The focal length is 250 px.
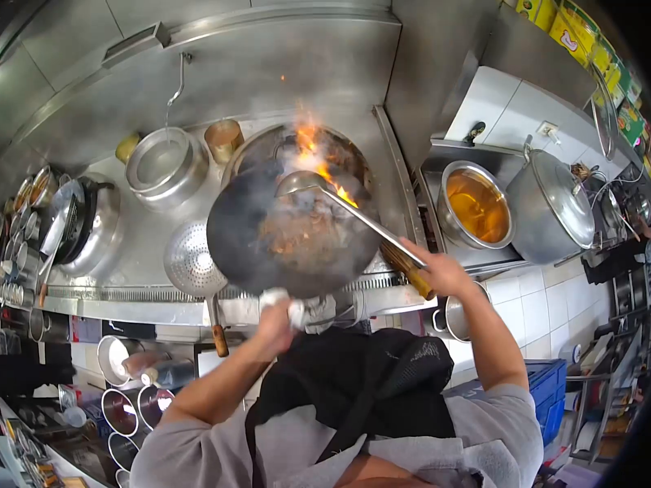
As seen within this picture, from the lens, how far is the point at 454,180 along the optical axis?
690 millimetres

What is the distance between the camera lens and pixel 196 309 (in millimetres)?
702

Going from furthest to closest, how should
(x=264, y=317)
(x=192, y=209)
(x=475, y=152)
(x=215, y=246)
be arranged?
(x=192, y=209), (x=475, y=152), (x=215, y=246), (x=264, y=317)

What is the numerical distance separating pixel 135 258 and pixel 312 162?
804 millimetres

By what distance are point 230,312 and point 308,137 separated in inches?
22.23

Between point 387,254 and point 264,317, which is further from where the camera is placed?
point 387,254

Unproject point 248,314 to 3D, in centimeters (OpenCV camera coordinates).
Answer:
(-22.6, 21.1, 70.0)

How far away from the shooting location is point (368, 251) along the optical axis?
1.906 feet

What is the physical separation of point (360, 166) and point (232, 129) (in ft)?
1.73

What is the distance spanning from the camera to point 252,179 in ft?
2.29

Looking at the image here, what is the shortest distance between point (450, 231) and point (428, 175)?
0.26 m

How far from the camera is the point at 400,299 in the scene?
0.74 metres

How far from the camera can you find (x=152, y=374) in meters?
0.46

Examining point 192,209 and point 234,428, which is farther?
point 192,209

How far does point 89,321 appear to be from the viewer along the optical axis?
1.18m

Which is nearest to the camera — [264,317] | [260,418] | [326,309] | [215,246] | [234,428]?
[234,428]

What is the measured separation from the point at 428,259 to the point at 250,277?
39.1cm

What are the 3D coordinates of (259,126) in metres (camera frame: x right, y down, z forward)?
(-0.284, -0.529, 1.004)

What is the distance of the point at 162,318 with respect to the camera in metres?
0.69

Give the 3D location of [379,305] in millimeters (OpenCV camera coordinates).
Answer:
(166, 185, 735)

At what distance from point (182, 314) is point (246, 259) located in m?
0.34

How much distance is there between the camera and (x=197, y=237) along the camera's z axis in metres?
0.78

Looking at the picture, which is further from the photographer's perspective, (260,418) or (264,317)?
(264,317)
